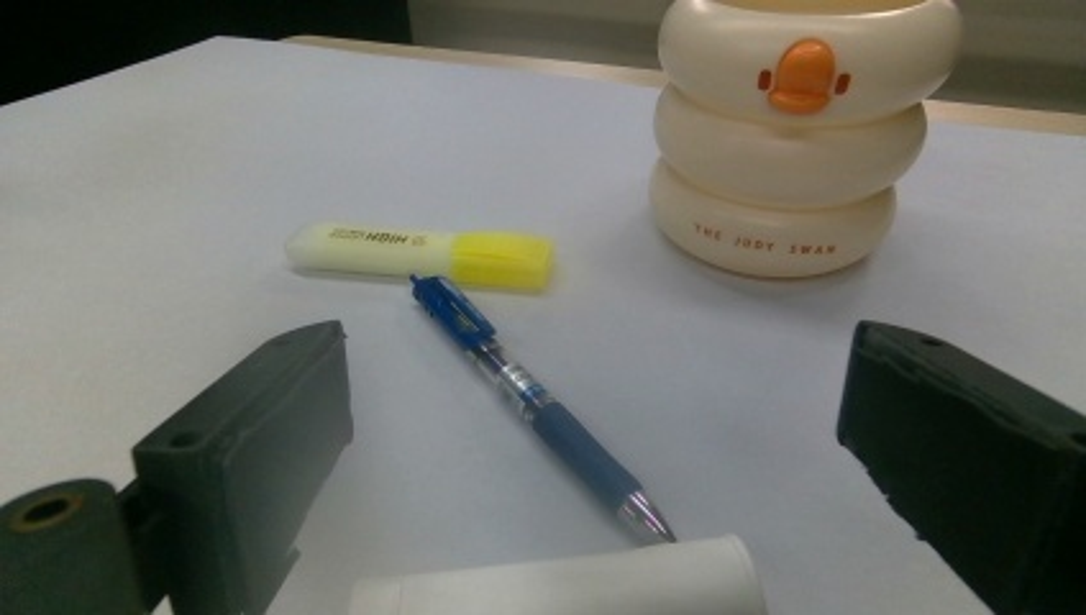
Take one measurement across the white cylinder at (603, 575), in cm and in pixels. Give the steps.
Actual size: about 8.8 cm
Opposite edges: (408, 575), (756, 575)
Size in pixels = 756 - 408 = 348 px
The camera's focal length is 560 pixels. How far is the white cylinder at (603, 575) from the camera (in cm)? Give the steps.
Depth = focal length * actual size / size in pixels = 560 * 8.8 / 348 = 14.2 cm
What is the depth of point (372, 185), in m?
0.312
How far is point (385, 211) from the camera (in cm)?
29.0
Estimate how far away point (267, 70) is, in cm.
48.8
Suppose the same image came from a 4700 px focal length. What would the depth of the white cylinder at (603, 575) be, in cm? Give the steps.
Depth = focal length * actual size / size in pixels = 4700 * 8.8 / 348 = 118.9 cm
